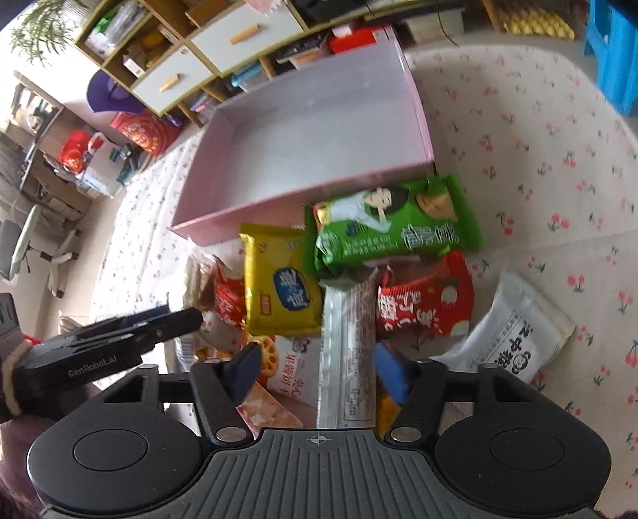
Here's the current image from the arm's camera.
Facing the camera, which way do I nudge the long silver-white packet @ (346, 359) so it gets nearer the white pouch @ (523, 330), my left or right?
A) right
B) left

B

If the white pouch started tipping sideways toward the yellow packet @ (284, 305), which side of the white pouch, right or left as the camera sees it, would need a brace?
A) left
B) right

A

